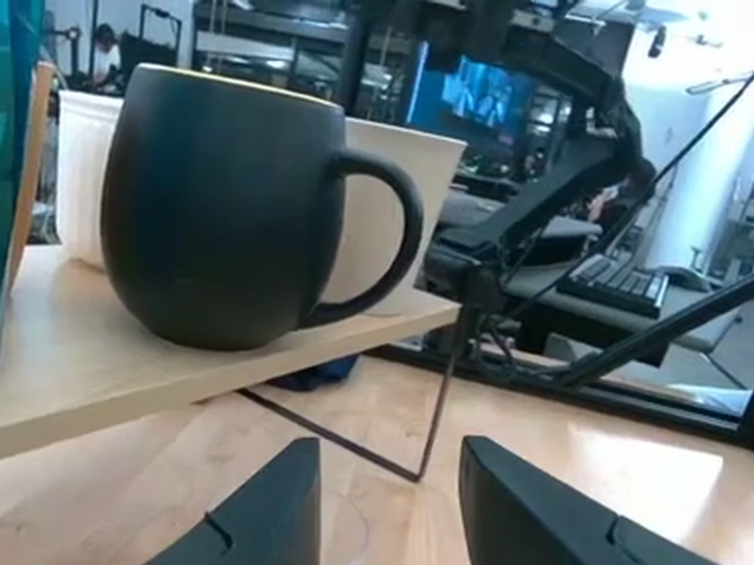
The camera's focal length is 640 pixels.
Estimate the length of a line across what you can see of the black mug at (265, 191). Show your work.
Real span ≈ 10.4 cm
Opposite edges: (233, 348), (286, 91)
Apparent span = sqrt((286 - 233)^2 + (348 - 91)^2) = 262 px
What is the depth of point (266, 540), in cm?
6.9
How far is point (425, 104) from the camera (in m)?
1.166
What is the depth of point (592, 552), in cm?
6.7
